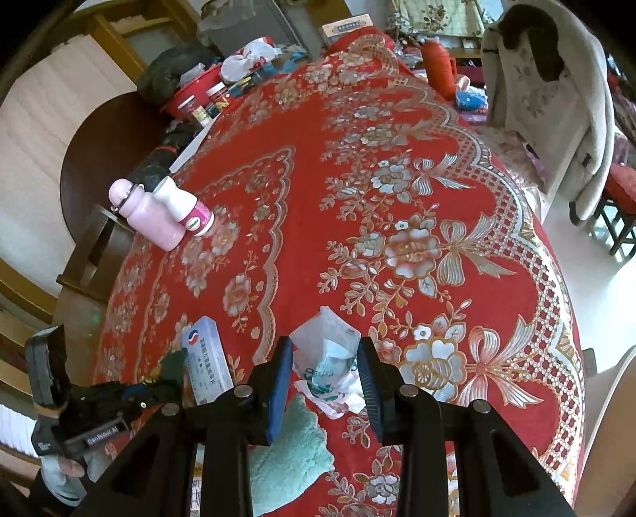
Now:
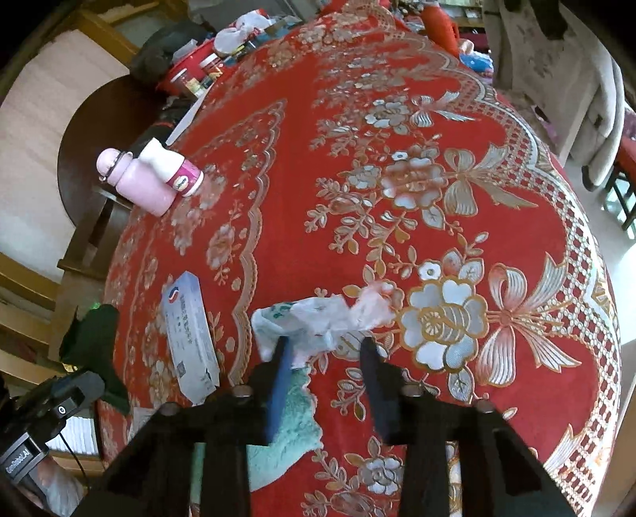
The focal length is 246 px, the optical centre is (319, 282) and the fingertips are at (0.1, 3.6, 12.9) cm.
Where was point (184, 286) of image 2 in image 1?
[203, 331]
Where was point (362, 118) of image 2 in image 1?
[368, 181]
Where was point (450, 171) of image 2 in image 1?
[444, 243]
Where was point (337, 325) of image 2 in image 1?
[348, 379]
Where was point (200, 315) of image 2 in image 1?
[221, 358]
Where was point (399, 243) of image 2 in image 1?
[399, 308]
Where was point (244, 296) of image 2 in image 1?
[263, 345]
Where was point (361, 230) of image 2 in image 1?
[368, 296]
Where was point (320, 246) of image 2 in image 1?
[332, 306]
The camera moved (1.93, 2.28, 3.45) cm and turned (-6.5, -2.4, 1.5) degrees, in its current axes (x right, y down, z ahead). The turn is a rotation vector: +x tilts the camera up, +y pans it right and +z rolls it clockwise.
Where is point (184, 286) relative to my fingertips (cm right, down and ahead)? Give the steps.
Match in image 1: (203, 331)
Lens distortion: too large to triangulate
Depth ≈ 21.0 cm
Right of the camera ≈ -13.0 cm
Down from the camera ≈ 0.4 cm
Offset = (right, down, depth) - fingertips = (-13.0, 0.4, 21.0) - (0.1, 3.6, 12.9) = (-13.1, -3.2, 8.1) cm
Would closing now pinch that exact spot? no
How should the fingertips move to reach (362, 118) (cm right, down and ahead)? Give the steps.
Match in image 1: (368, 181)
Lens distortion: too large to triangulate
Depth ≈ 21.1 cm
Right of the camera ≈ 4.4 cm
Down from the camera ≈ -17.0 cm
Offset = (right, down, depth) - fingertips = (4.4, -17.0, 21.1) - (0.1, 3.6, 12.9) = (4.3, -20.6, 8.2) cm
Would closing now pinch that exact spot? no
